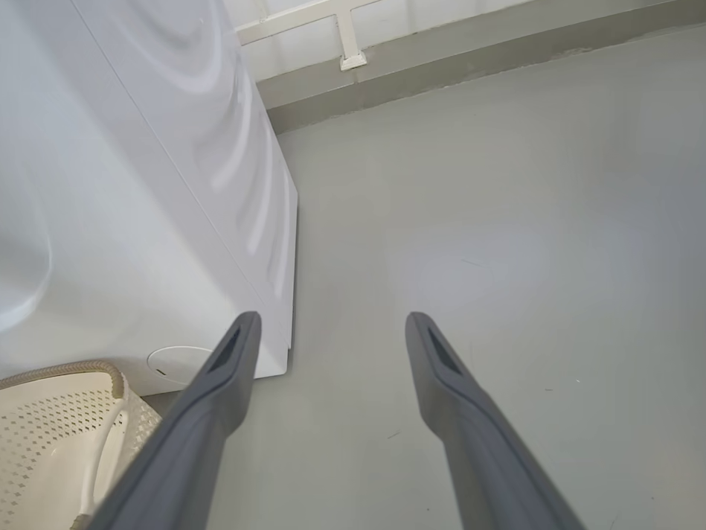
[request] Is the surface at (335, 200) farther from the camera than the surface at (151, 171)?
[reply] Yes
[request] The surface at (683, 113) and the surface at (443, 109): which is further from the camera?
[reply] The surface at (443, 109) is deeper.
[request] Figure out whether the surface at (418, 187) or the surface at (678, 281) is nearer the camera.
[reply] The surface at (678, 281) sits closer.
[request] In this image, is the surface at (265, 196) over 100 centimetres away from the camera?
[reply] No
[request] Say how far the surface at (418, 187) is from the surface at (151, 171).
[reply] Approximately 48.7 centimetres.
